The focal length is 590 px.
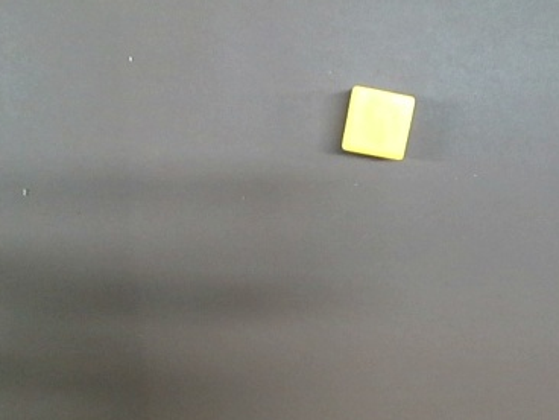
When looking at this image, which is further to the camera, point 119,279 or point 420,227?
point 119,279

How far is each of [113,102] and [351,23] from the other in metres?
0.214

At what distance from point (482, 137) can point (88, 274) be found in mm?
376

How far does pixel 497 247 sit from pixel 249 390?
0.270 metres

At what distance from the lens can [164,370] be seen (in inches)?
22.33

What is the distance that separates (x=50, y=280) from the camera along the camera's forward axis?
564mm

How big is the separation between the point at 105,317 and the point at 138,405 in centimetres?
9.5

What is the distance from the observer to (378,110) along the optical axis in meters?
0.464

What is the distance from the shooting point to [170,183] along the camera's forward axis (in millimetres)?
537

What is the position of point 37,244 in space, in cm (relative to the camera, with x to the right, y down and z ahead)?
(-22.1, 3.3, 56.0)

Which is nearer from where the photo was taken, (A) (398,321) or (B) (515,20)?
(B) (515,20)

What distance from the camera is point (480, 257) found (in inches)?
20.31

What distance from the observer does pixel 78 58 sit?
1.735 ft

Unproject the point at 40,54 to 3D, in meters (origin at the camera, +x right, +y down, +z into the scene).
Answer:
(-0.201, -0.130, 0.532)

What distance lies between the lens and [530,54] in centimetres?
48.5

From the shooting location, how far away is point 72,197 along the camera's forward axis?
549mm

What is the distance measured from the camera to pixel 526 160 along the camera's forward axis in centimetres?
49.9

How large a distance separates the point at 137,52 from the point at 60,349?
0.286 metres

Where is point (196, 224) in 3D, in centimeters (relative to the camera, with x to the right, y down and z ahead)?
(-7.3, 1.4, 54.0)

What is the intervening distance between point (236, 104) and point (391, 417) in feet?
1.071

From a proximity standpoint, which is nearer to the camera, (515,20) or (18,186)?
(515,20)
